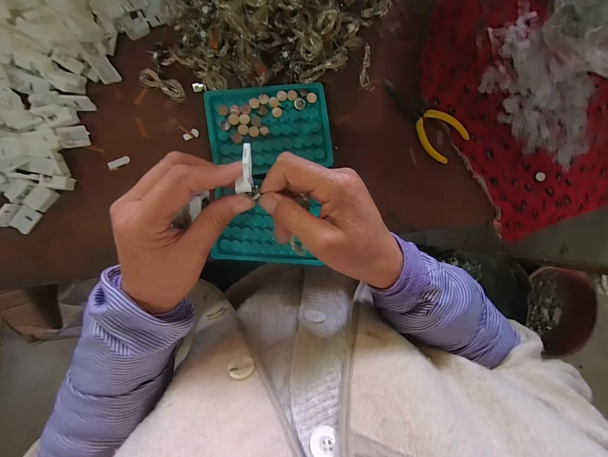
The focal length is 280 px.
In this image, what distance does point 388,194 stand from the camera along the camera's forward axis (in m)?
0.360

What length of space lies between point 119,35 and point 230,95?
140 mm

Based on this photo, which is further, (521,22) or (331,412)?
(521,22)

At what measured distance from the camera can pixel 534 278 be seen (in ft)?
3.918

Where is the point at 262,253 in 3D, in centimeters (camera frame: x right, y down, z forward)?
(-5.0, 2.9, 33.1)

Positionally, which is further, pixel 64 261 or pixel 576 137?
pixel 576 137

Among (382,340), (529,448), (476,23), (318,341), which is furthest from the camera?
(476,23)

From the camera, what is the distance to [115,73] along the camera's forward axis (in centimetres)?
30.7

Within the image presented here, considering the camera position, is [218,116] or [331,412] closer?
[331,412]

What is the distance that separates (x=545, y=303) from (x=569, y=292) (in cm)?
10.6

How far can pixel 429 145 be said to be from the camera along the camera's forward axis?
0.350 metres

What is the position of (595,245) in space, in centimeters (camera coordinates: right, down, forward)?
(46.8, 2.7, 44.8)

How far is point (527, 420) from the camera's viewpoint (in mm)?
198

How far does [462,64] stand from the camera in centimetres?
35.0

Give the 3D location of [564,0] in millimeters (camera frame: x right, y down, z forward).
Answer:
(324, -283, 346)

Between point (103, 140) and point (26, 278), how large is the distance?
0.172 metres

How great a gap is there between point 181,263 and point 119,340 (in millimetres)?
77

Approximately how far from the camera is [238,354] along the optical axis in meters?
0.253

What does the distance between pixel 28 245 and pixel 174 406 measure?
0.249 m

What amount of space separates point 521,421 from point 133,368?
0.297 m

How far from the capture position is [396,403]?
20.6 centimetres

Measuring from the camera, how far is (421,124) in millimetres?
346

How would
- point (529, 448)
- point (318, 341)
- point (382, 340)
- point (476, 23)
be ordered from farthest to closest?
point (476, 23) → point (318, 341) → point (382, 340) → point (529, 448)
